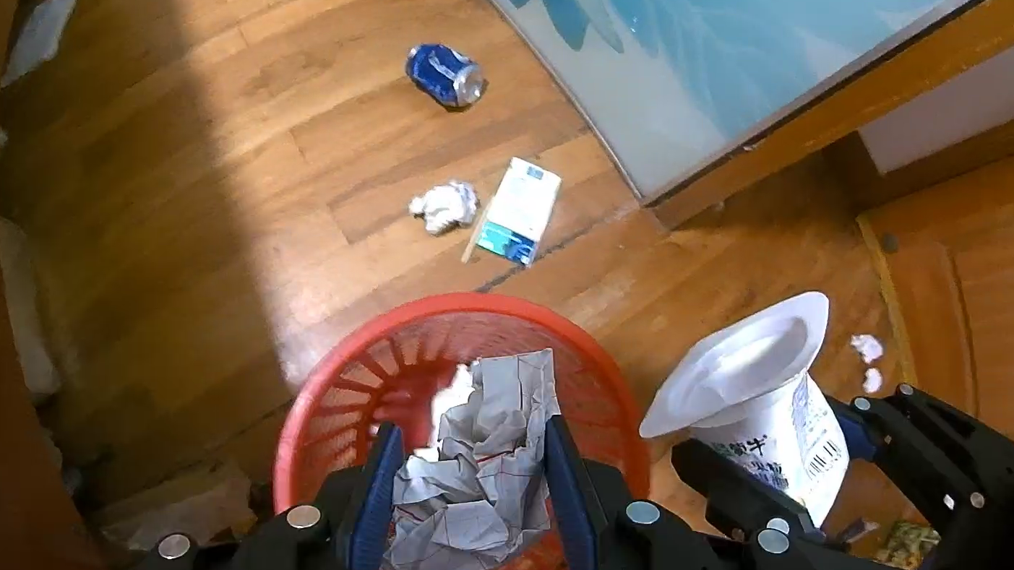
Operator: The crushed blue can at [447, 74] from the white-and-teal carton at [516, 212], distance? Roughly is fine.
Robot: 0.22 meters
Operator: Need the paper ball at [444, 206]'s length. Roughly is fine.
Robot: 0.08 meters
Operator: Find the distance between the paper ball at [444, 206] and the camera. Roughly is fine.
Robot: 0.54 meters
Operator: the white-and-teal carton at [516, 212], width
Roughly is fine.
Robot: 0.08 meters
